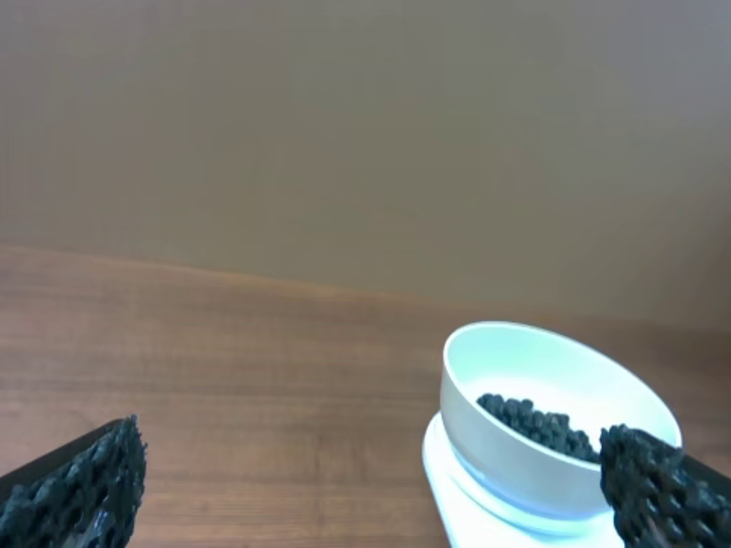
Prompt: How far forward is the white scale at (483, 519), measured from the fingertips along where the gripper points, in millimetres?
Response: 150

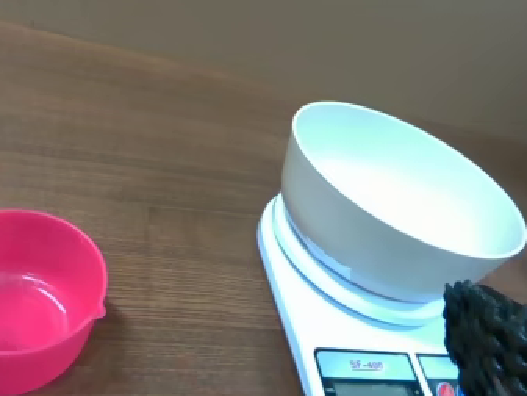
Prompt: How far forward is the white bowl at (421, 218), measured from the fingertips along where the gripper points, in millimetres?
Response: 265

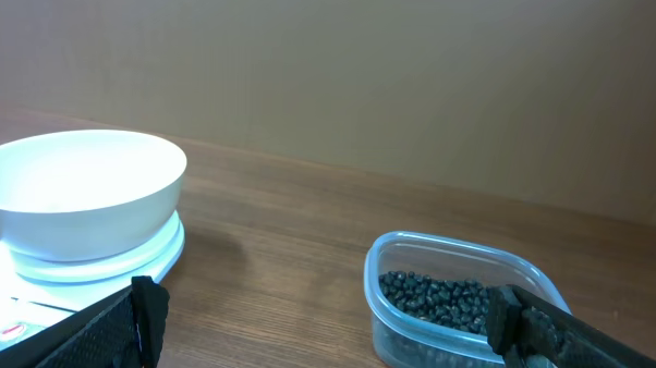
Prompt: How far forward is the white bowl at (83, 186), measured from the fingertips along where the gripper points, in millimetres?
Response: 264

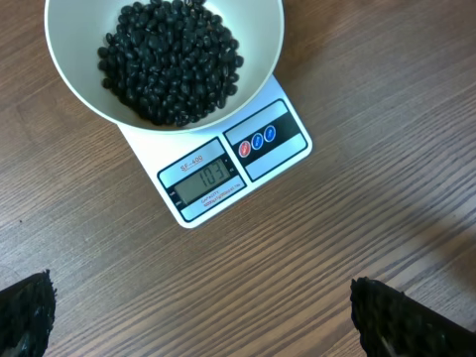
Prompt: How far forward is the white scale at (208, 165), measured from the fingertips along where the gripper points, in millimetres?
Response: 208

